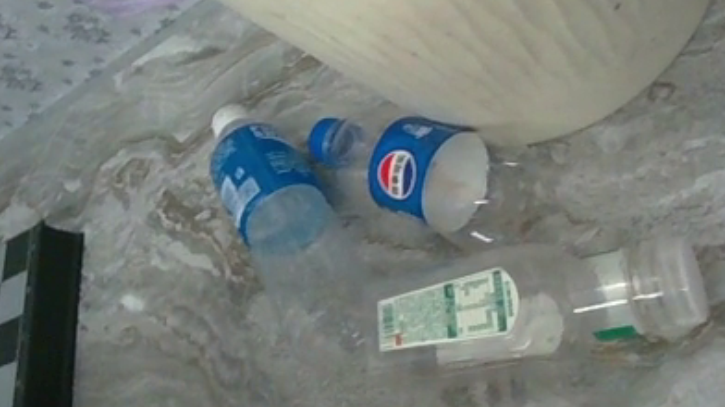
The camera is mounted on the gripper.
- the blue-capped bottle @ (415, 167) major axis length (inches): 5.5
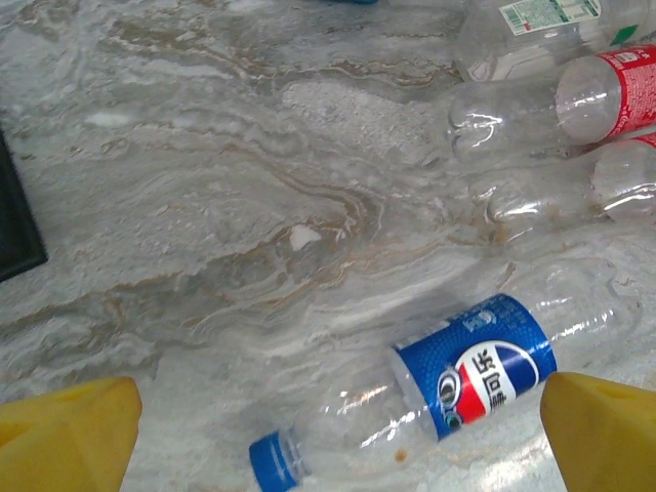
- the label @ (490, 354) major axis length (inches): 3.0
